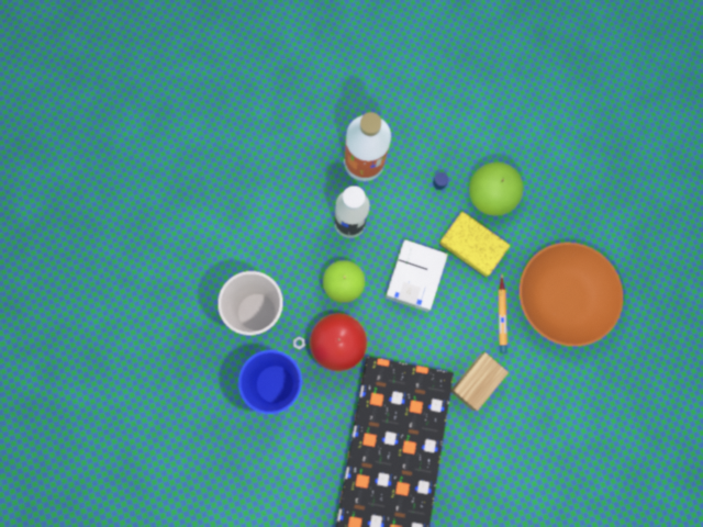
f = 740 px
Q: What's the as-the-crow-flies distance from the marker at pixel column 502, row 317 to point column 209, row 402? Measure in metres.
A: Roughly 0.46 m.
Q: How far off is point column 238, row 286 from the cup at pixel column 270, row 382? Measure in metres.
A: Roughly 0.16 m.
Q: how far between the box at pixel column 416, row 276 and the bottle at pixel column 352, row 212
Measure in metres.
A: Roughly 0.15 m.
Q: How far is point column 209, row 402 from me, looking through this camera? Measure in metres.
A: Roughly 1.09 m.
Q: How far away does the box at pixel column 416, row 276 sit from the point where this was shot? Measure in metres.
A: Roughly 1.10 m.
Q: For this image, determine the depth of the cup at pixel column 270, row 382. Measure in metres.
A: Roughly 1.09 m.
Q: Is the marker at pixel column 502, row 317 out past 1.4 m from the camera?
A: No.
